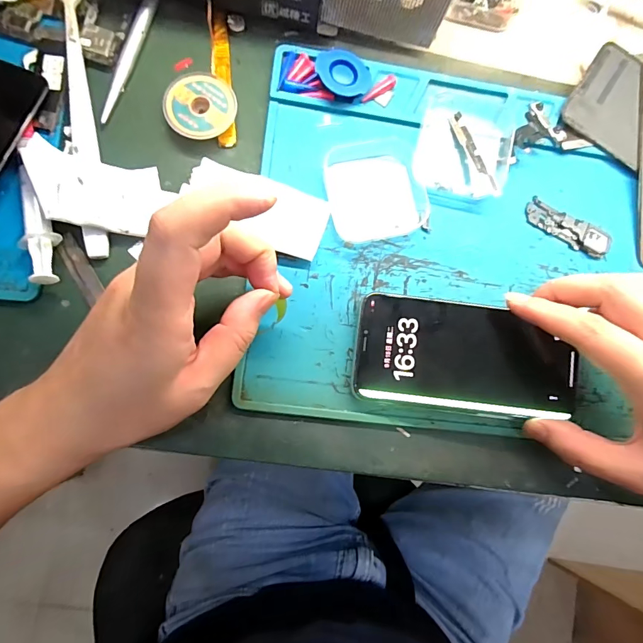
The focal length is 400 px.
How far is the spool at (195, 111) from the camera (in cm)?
25.8
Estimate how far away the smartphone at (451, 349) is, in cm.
25.0
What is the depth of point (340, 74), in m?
0.26
